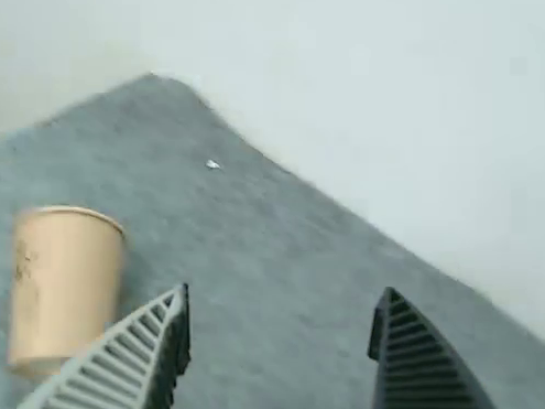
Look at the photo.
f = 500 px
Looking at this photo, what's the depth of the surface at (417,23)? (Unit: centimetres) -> 34.2 centimetres
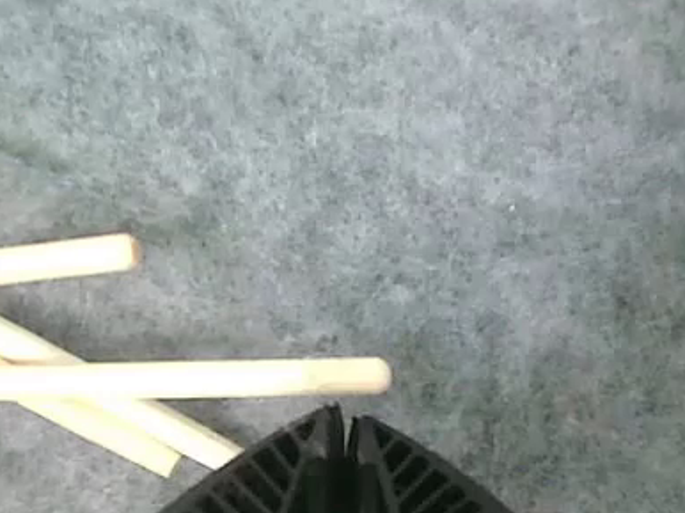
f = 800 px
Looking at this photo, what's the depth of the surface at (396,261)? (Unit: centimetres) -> 13.8 centimetres
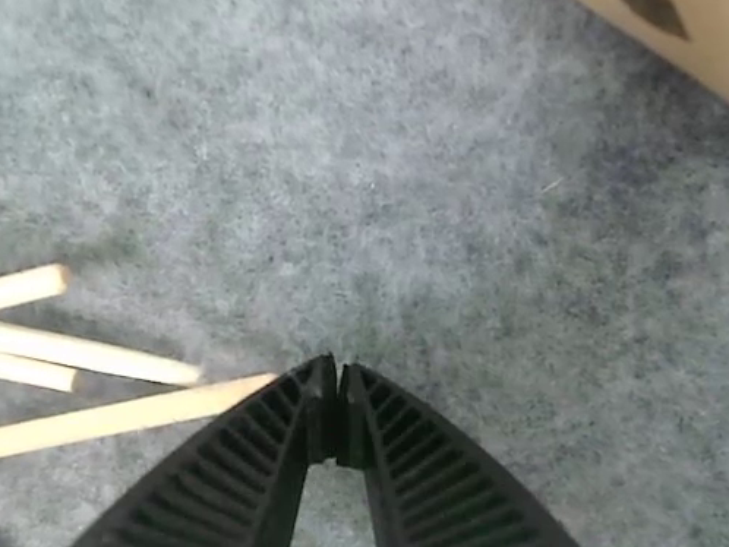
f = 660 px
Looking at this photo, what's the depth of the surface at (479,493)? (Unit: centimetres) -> 9.2 centimetres
